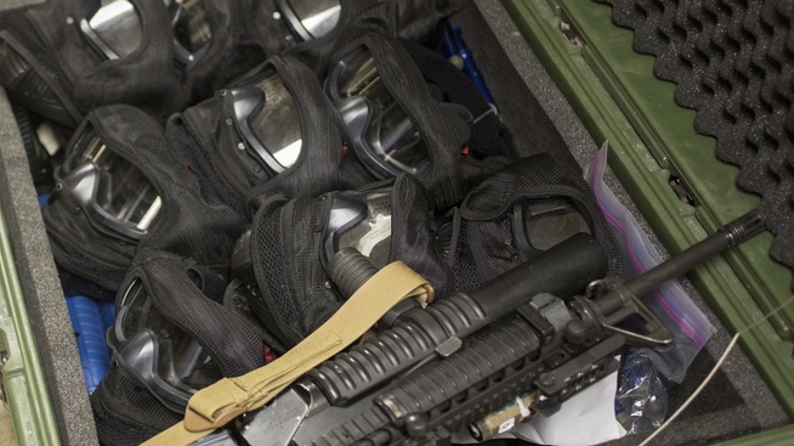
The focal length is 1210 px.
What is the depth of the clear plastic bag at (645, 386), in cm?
154.4
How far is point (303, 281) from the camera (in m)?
1.57
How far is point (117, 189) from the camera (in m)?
1.74
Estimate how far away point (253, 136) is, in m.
1.72
